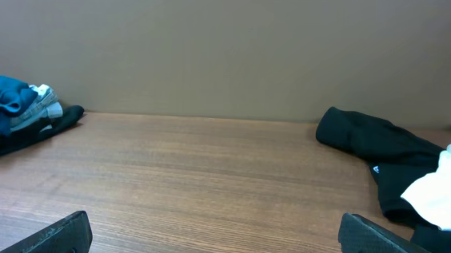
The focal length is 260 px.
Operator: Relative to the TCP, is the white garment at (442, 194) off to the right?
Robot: yes
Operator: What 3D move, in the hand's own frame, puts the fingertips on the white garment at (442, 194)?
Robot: 24.8 cm right, 11.4 cm down and 16.2 cm forward
